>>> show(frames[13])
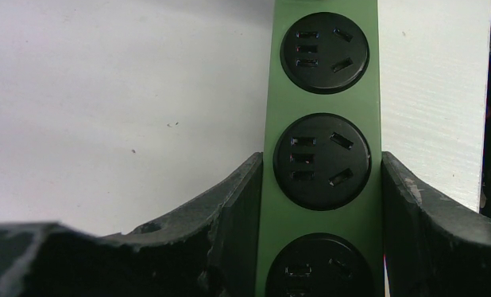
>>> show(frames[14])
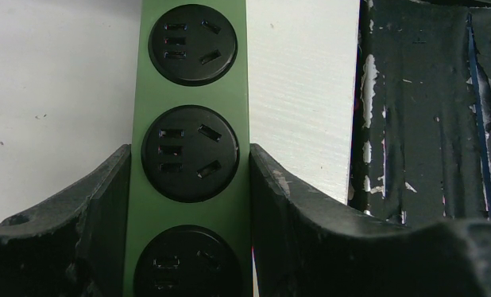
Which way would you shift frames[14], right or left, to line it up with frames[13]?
right

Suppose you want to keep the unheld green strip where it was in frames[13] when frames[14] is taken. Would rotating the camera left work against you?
no

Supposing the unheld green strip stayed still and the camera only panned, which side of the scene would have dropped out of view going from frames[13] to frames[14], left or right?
left

